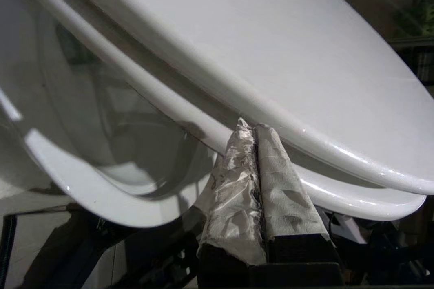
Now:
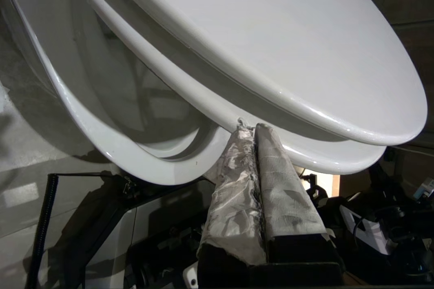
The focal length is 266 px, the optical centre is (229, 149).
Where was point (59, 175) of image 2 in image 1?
[17, 216]
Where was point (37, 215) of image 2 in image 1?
out of view
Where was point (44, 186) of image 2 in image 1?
[0, 229]
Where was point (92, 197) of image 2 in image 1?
[58, 234]
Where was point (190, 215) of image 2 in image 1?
[171, 243]
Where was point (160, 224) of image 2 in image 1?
[140, 258]
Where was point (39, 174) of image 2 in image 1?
out of view
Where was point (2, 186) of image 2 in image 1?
out of view
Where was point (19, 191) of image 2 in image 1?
out of view
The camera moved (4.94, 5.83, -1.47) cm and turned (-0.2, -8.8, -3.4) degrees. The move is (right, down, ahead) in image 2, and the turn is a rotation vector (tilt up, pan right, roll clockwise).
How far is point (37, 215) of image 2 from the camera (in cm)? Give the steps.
Same point in image 1: out of view, so can't triangulate
Depth by eye ~ 70.9 cm
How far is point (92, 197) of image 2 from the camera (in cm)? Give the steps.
Same point in image 1: (58, 234)
Lens distortion: small
Without the rotation = (58, 234) rotated by (0.2, 8.8, 3.4) degrees = (107, 218)
Shift in y = 218 - 197 = 21 px
Pixels from centre = 218 - 149 = 69 px
Depth = (focal length * move down - pixels from centre * move ahead) / shift = (266 * 5.83 - 69 * (-1.47)) / 21 = (1550.78 - (-101.43)) / 21 = 1652.21 / 21 = 78.7 cm
